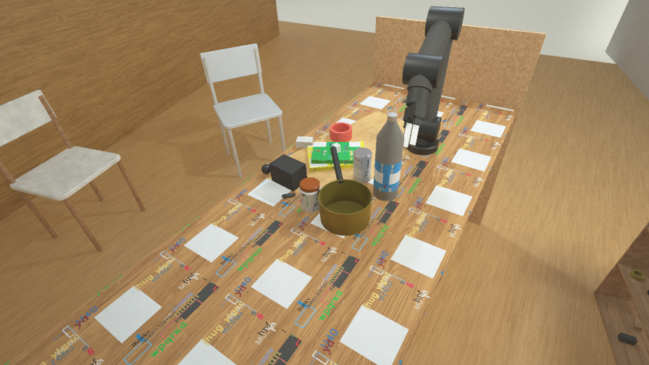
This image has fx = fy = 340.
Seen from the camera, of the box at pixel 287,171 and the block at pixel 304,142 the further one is the block.
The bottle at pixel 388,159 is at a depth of 108cm.
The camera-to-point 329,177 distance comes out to 130cm.
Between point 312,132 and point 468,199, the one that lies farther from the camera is point 312,132.
